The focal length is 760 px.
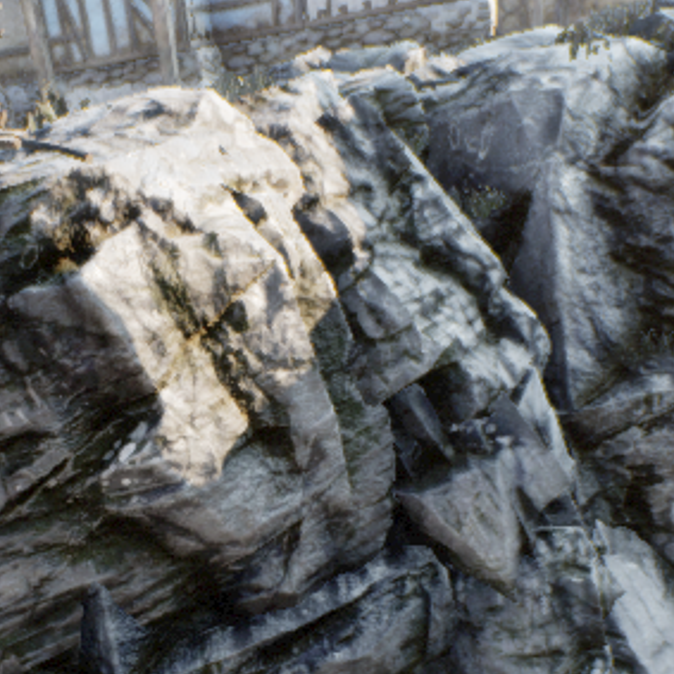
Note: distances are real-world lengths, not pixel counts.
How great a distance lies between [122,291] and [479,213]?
5.60 metres

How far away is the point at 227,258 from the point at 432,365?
241 centimetres

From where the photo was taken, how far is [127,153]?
6413 millimetres

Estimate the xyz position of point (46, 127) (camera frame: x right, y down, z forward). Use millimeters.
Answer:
(-2691, -1898, 7174)

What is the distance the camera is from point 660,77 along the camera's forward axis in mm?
11869

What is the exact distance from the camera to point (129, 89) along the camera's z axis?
15829 mm

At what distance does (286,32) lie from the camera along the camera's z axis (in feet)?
54.6

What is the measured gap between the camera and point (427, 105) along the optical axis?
11476mm

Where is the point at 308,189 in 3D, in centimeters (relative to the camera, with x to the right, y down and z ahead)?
(-35, -137, 800)

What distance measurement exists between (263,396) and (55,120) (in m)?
3.15

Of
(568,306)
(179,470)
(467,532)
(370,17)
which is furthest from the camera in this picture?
(370,17)

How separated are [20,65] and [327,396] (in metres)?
14.6

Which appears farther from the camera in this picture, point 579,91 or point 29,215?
point 579,91

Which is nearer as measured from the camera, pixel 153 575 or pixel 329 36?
pixel 153 575

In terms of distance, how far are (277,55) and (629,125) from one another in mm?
7753

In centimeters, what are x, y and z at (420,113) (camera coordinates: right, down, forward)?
(91, -270, 1098)

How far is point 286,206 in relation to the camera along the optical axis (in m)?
7.52

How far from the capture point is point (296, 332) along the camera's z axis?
701 cm

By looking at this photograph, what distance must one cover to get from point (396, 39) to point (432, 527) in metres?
10.9

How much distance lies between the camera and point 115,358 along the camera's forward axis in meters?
5.91

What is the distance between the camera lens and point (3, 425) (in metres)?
5.77

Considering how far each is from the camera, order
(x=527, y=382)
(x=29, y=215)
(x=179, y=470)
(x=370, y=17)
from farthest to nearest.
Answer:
(x=370, y=17) → (x=527, y=382) → (x=179, y=470) → (x=29, y=215)

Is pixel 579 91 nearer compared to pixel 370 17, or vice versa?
pixel 579 91
